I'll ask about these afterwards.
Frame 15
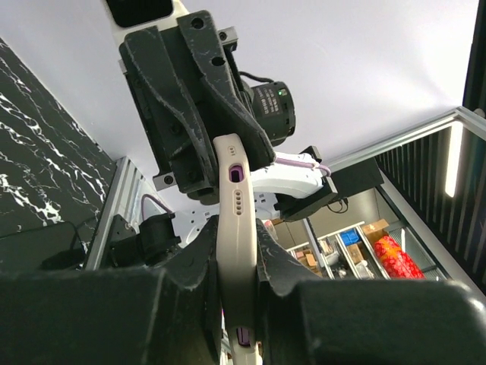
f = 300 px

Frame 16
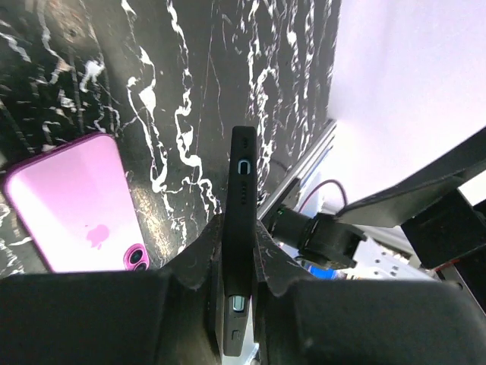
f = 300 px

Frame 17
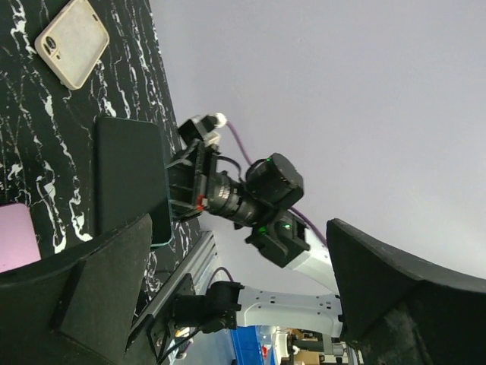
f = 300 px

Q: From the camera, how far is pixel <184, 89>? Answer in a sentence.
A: Pixel <184, 89> appears at a camera distance of 31.4 inches.
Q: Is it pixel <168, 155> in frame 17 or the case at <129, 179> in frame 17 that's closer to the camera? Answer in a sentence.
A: Pixel <168, 155> in frame 17 and the case at <129, 179> in frame 17 differ in depth, and the closer of them is the case at <129, 179> in frame 17.
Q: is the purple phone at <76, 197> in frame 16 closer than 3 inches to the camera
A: Nope.
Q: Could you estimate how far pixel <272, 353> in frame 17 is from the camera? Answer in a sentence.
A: From the lens, pixel <272, 353> in frame 17 is about 42.1 inches away.
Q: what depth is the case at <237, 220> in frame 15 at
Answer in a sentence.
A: The estimated depth of the case at <237, 220> in frame 15 from the camera is 3.8 inches.
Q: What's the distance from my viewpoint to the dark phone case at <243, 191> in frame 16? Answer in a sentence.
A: The dark phone case at <243, 191> in frame 16 has a depth from the camera of 4.7 inches.
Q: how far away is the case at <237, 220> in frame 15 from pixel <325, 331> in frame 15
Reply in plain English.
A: Straight-line distance, pixel <325, 331> in frame 15 to the case at <237, 220> in frame 15: 2.5 inches.
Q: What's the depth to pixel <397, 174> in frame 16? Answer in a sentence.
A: The depth of pixel <397, 174> in frame 16 is 27.7 inches.
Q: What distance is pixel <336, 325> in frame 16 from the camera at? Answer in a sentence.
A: Seen from the camera, pixel <336, 325> in frame 16 lies at a depth of 1.4 inches.
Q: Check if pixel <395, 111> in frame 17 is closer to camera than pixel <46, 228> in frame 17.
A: Nope.
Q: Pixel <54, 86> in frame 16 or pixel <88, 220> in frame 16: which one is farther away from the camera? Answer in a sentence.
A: In terms of distance to the camera, between pixel <54, 86> in frame 16 and pixel <88, 220> in frame 16 the larger belongs to pixel <88, 220> in frame 16.
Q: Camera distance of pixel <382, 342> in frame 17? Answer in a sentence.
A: The depth of pixel <382, 342> in frame 17 is 3.6 inches.
